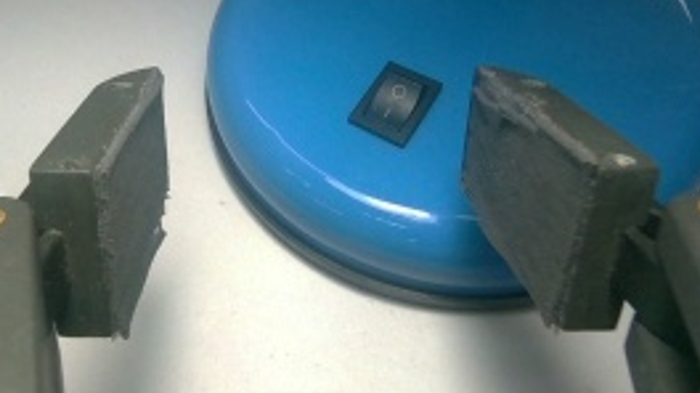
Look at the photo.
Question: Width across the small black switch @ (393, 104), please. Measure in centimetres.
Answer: 1.4 centimetres

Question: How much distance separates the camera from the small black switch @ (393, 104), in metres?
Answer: 0.140 metres

